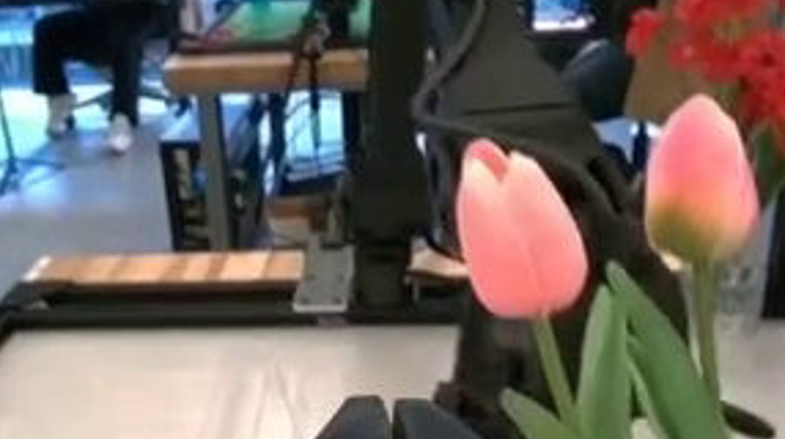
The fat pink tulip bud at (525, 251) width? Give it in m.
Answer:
approx. 0.030m
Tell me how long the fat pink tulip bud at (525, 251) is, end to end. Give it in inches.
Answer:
approx. 1.7in
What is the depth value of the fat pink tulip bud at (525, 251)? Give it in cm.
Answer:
approx. 22.6cm
